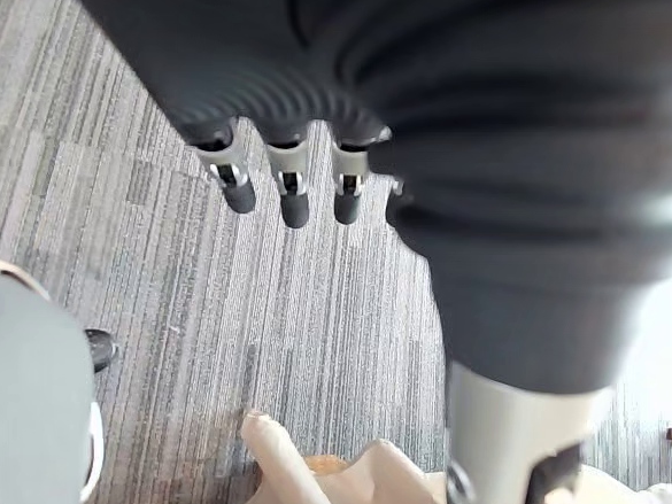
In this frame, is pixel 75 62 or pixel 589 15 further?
pixel 75 62

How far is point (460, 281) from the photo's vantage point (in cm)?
6.1

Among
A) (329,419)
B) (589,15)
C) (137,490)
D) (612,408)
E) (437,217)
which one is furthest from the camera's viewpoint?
(612,408)

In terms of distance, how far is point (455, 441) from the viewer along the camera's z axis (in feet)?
0.25

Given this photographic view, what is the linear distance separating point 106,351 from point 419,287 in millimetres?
562

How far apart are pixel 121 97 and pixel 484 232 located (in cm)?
64.4

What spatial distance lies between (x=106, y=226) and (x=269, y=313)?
275 mm

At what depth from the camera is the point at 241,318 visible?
0.56m

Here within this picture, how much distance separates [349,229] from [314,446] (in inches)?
15.61

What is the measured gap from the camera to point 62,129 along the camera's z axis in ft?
1.64

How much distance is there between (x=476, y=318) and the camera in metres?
0.06

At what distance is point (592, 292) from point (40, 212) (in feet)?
2.01

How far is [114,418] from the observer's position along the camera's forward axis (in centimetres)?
46.8

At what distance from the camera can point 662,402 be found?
1039mm

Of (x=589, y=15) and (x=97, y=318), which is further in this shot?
(x=97, y=318)

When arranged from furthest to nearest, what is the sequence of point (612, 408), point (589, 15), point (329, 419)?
point (612, 408) → point (329, 419) → point (589, 15)

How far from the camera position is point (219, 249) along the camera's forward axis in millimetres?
567

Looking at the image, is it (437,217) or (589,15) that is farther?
(437,217)

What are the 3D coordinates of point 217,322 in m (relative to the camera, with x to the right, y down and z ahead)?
(-0.190, 0.113, 0.546)

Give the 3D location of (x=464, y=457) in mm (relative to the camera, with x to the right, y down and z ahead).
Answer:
(29, 46, 76)

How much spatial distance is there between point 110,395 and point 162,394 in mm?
65

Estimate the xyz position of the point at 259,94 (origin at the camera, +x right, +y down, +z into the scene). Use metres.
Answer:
(-0.018, -0.036, 0.081)

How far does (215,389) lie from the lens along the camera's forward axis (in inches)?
20.75
